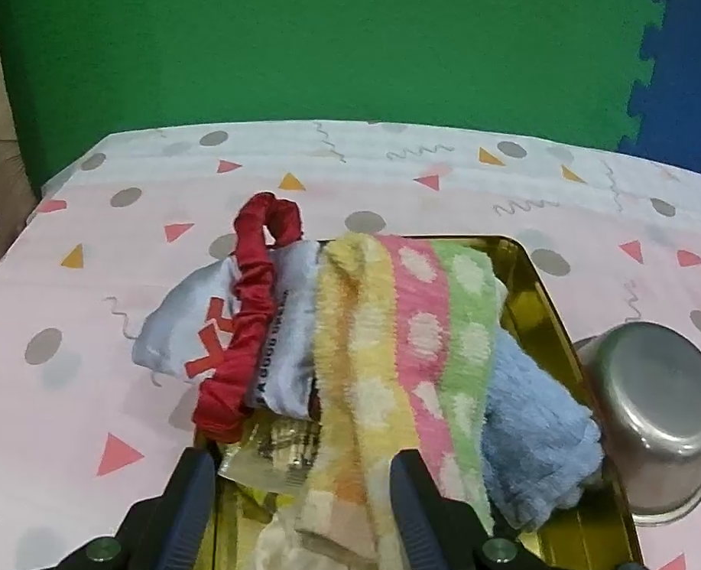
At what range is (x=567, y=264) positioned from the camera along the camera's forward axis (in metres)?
0.330

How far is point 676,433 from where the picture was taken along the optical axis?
0.607 ft

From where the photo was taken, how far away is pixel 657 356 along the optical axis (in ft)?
0.715

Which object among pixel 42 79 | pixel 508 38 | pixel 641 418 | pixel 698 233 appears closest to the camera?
pixel 641 418

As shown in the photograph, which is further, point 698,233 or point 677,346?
point 698,233

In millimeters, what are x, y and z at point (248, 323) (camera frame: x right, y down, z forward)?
(-42, 16, 190)

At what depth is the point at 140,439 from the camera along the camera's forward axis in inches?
8.80

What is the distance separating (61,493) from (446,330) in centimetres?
20.9

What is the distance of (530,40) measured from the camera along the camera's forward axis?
425 millimetres

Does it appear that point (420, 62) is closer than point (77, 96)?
Yes

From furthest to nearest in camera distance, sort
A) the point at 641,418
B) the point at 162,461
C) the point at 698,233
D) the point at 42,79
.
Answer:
1. the point at 42,79
2. the point at 698,233
3. the point at 162,461
4. the point at 641,418

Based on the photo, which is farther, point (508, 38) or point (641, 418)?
point (508, 38)

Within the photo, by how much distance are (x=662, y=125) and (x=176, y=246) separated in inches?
21.73

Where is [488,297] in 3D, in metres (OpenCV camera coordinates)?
(0.053, 0.004, 0.175)

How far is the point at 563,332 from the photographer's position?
8.67 inches

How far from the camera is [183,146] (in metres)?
0.464

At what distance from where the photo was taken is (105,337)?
0.275m

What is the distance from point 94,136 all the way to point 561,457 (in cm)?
61.4

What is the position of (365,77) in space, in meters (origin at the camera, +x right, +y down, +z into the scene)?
(0.020, -0.224, 0.473)

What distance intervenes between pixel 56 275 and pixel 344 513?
0.309 meters

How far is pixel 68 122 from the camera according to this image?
0.517 meters

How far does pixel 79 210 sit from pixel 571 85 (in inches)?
20.73

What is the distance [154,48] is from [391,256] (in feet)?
1.505
